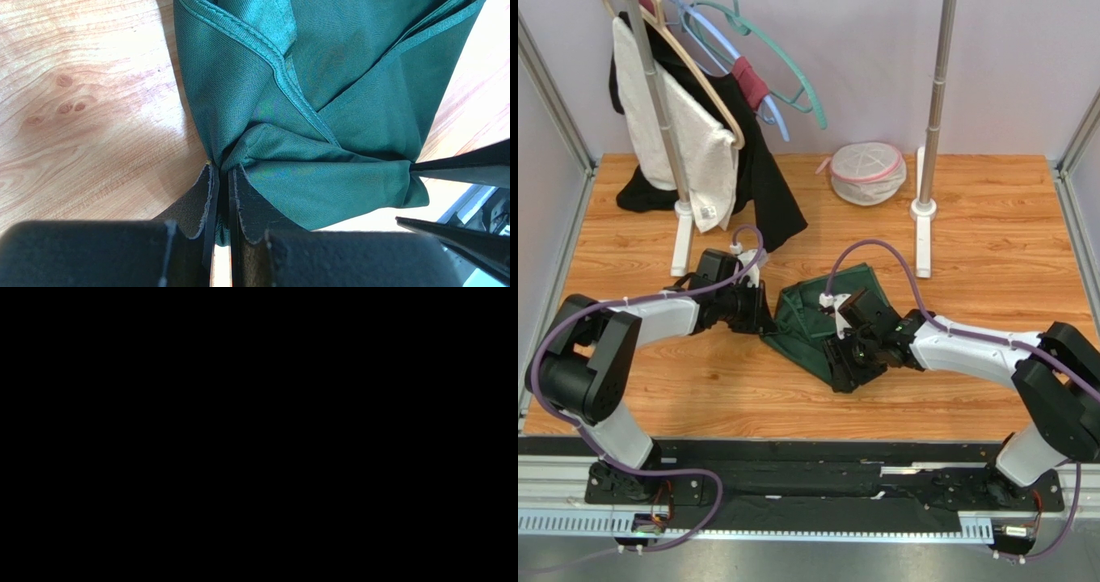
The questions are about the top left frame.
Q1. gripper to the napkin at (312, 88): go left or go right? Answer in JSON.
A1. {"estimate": "right"}

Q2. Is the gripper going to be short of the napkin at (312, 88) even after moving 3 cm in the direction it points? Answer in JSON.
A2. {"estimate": true}

